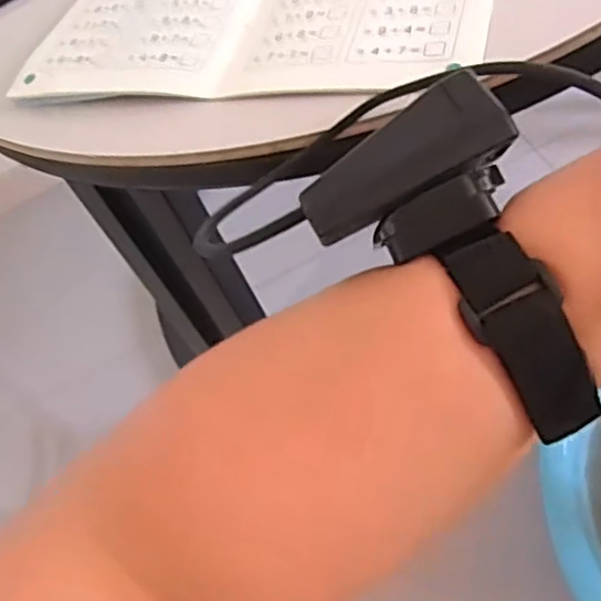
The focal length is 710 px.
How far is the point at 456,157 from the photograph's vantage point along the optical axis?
0.684ft

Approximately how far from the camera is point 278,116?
0.36 metres

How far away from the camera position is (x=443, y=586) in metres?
0.68

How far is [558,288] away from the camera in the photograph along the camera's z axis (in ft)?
0.65

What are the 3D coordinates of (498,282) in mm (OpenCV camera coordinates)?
(56, -7, 199)

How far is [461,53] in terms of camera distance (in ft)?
1.06

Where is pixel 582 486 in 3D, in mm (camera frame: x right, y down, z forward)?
(213, 133, 559)

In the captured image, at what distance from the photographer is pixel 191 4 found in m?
0.41

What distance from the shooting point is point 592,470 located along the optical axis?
1.908ft

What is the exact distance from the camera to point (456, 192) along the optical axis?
0.21m

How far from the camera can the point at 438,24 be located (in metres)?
0.34

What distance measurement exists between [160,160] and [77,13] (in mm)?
166

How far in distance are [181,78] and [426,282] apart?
0.24 metres

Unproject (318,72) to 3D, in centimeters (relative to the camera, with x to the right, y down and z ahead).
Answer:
(1.0, -11.9, 35.1)

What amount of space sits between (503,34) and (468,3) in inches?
1.31
